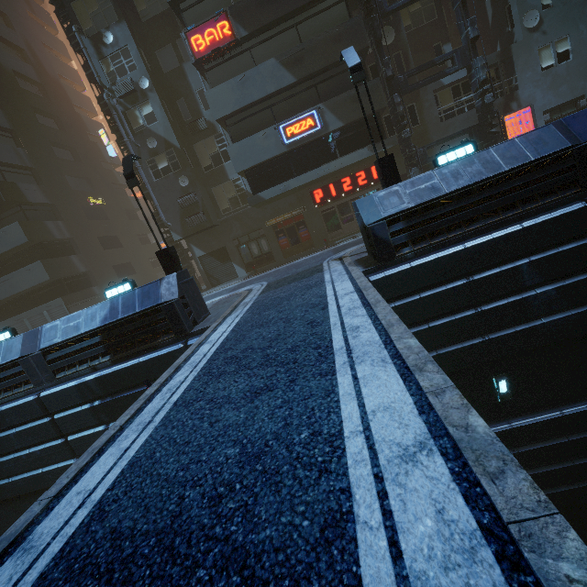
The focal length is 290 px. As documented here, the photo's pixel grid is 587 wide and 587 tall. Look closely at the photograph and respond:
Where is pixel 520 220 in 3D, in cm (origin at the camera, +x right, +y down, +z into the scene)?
(627, -201, 811)

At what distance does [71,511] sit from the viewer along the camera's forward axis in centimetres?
315

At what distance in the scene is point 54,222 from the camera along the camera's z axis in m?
24.0

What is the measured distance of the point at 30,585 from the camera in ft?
7.98

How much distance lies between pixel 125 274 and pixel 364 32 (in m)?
28.2

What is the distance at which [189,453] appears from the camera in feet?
11.0

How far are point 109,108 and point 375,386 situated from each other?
73.3 ft

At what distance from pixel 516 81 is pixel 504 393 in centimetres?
1922

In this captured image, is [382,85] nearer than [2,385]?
No

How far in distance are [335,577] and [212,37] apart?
69.2ft

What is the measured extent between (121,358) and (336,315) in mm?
8270

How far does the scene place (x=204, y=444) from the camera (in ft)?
11.2

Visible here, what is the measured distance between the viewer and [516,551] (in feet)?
4.94

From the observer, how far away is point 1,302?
23938 millimetres

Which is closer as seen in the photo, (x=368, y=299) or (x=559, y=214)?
(x=368, y=299)

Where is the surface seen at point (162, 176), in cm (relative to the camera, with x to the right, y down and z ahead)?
(-849, -760, 1906)

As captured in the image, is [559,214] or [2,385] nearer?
[559,214]

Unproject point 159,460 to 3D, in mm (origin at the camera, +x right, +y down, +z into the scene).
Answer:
(-1572, 1958, 3434)

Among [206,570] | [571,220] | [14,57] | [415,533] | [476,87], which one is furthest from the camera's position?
[14,57]

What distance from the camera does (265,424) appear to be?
3330 millimetres

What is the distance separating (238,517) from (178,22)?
2471 centimetres

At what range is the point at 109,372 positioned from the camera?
988cm

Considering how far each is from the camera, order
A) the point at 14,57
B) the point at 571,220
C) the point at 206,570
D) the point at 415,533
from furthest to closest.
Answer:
the point at 14,57
the point at 571,220
the point at 206,570
the point at 415,533
